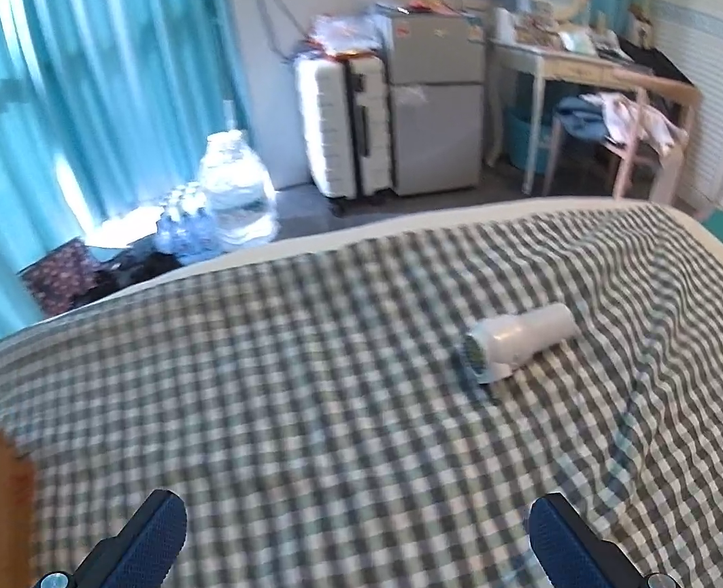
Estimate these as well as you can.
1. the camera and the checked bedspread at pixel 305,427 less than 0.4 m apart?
yes
